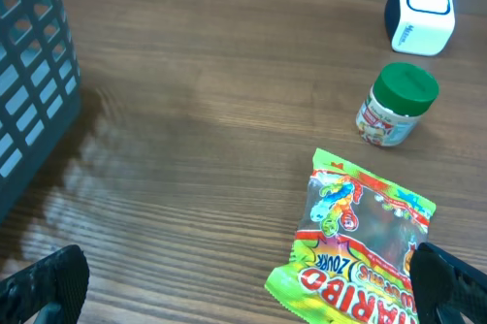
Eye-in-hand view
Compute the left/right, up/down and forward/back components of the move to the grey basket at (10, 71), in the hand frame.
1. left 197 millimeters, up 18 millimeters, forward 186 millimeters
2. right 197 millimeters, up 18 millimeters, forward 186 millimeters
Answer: 1
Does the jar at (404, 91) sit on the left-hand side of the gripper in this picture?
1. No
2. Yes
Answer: 1
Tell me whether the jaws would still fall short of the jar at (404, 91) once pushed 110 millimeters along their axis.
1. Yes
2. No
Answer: 1
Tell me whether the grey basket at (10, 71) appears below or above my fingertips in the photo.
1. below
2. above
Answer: 2
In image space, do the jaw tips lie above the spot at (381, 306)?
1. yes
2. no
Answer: 1
